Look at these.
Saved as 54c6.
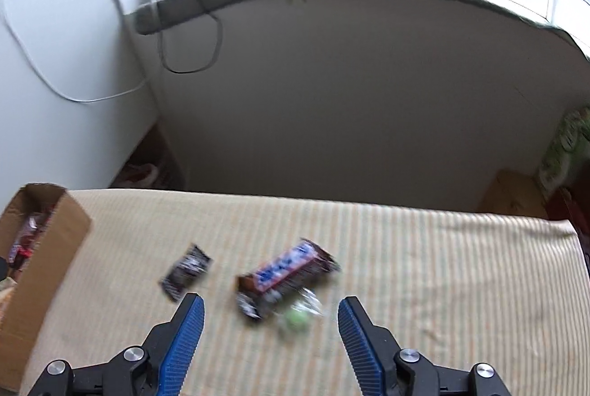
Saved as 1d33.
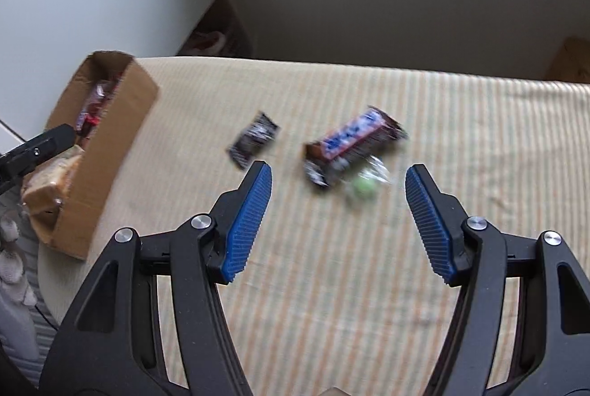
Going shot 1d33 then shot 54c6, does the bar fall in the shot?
yes

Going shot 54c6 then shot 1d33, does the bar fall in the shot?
no

